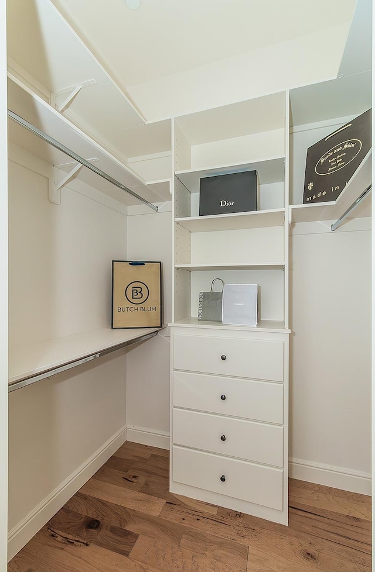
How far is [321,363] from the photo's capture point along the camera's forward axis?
5.85 ft

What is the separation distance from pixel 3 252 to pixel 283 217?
4.50 ft

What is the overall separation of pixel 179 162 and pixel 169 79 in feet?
2.44

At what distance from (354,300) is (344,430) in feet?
2.57

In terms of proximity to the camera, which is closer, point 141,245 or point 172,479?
point 172,479

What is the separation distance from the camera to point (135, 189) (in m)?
1.95

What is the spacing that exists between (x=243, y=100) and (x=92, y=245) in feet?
4.05

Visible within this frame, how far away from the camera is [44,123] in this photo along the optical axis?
121cm

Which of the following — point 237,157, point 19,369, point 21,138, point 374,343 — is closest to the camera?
point 374,343

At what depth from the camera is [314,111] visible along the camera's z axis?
166 cm

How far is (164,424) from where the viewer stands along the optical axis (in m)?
2.14

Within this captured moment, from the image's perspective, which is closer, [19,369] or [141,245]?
[19,369]

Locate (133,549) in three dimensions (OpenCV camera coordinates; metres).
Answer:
(-0.25, 1.22, 1.33)

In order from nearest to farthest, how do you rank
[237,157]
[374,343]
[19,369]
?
[374,343] → [19,369] → [237,157]

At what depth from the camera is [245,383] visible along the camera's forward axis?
1540 millimetres

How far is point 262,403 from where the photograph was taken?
59.4 inches

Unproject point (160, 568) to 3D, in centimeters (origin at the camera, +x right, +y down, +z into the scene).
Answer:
(-12, 123, 125)

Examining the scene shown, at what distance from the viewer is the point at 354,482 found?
66.4 inches

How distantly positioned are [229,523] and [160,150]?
2.37 m

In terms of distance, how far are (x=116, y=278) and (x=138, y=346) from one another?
1.96ft

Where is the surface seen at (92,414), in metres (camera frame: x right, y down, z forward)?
(-0.62, 0.84, 1.86)

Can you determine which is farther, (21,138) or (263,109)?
(263,109)

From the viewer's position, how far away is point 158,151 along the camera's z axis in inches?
84.4
